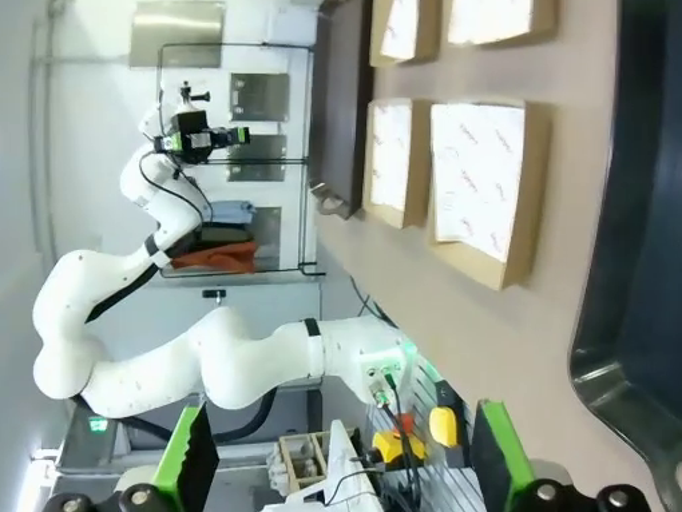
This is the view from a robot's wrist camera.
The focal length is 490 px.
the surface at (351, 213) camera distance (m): 0.74
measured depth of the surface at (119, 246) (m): 3.87
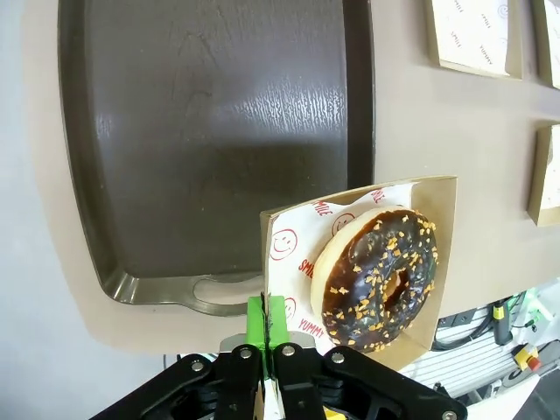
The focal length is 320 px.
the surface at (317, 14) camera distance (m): 0.25
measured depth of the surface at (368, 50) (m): 0.25
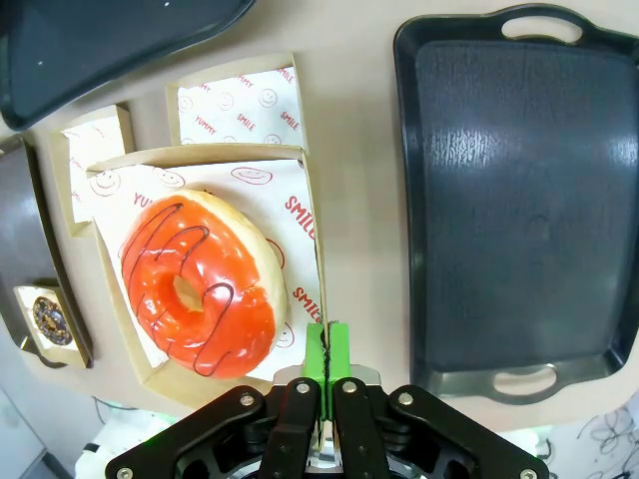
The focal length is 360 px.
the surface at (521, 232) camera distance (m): 0.32
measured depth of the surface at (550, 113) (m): 0.27
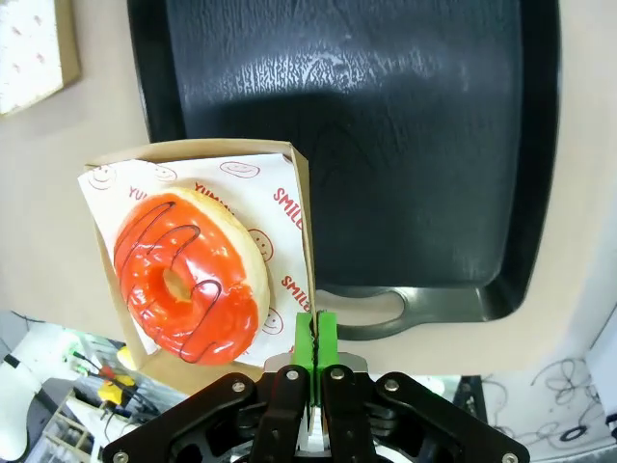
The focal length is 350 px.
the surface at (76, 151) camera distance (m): 0.28
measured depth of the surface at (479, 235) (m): 0.25
